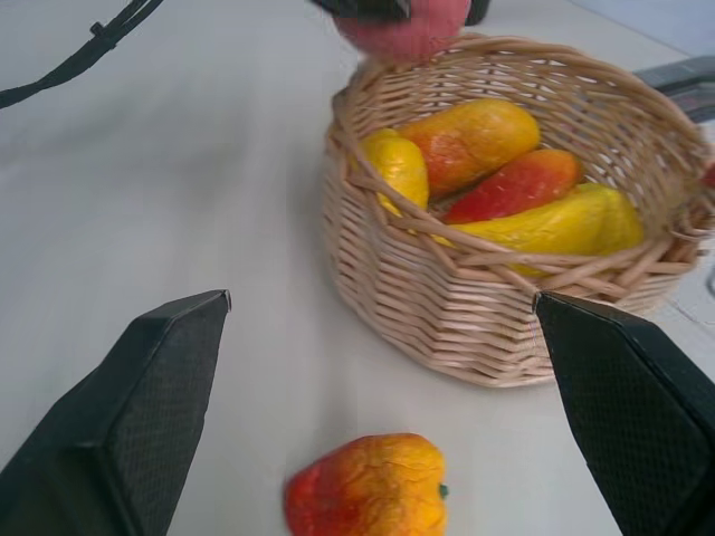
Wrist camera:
more distant of the surface at [696, 225] / the surface at [236, 109]: surface at [236, 109]
farther one between the surface at [518, 46] and the surface at [625, 382]: surface at [518, 46]
red-and-yellow mango-like fruit visible: Yes
can in frame: No
